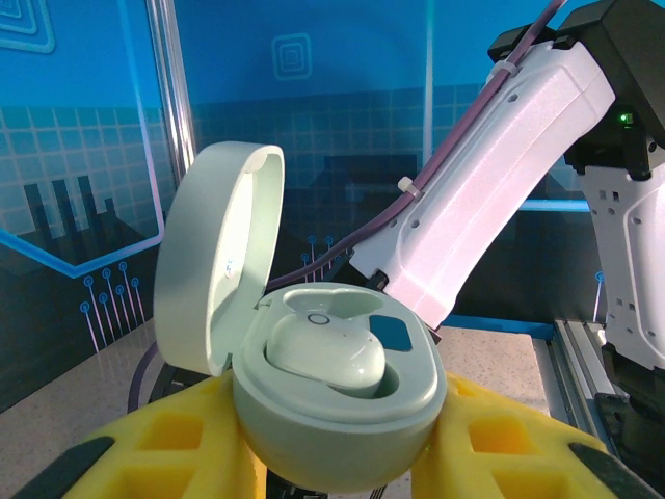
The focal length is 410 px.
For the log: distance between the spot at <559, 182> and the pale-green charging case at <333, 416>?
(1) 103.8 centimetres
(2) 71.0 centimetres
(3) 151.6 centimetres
(2) 71.0 centimetres
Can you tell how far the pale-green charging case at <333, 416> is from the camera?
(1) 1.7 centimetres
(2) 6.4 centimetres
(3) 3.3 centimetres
(2) 6.4 centimetres
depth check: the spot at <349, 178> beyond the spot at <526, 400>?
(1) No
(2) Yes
(2) Yes
